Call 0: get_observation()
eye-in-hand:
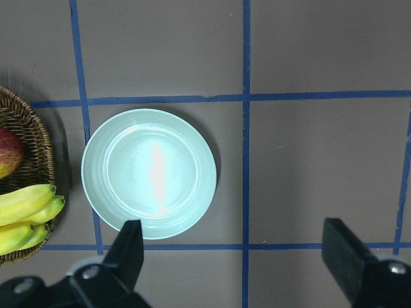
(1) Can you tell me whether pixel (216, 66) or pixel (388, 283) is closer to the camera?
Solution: Pixel (388, 283)
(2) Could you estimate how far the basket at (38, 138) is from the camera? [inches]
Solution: 17.6 inches
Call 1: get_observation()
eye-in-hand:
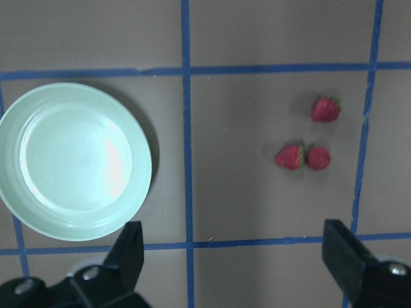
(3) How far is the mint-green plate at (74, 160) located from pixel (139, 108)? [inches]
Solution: 4.4 inches
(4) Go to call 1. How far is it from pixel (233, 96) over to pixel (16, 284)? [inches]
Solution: 13.0 inches
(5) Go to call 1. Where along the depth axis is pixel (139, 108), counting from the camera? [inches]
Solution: 15.2 inches
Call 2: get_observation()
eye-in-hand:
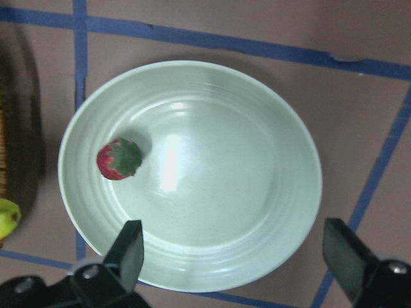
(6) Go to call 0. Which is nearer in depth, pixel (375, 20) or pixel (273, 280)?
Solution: Pixel (375, 20)
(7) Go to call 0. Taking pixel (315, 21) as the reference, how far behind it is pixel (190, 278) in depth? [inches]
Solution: 3.7 inches
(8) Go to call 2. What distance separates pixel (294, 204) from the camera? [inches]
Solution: 9.2 inches
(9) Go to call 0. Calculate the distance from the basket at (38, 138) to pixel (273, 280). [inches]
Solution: 17.1 inches
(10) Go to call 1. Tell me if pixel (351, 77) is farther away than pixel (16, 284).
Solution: Yes
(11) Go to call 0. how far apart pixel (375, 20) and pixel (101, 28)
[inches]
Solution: 14.9 inches
